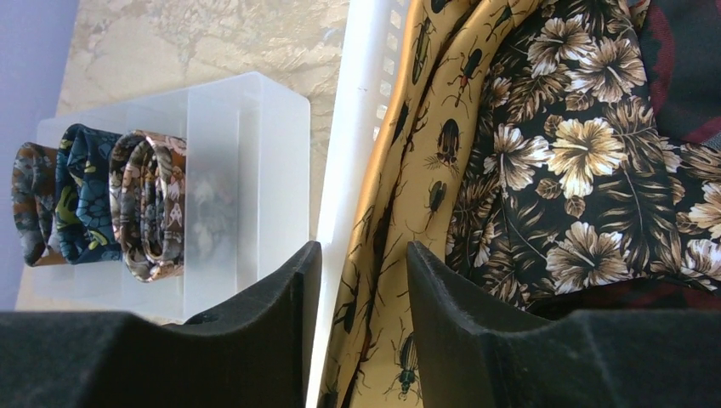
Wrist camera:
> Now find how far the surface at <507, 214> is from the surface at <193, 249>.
Approximately 22.4 centimeters
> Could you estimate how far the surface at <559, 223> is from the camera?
Approximately 13.6 centimeters
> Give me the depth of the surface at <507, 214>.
Approximately 14.7 centimeters
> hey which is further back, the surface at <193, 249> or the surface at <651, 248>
The surface at <193, 249>
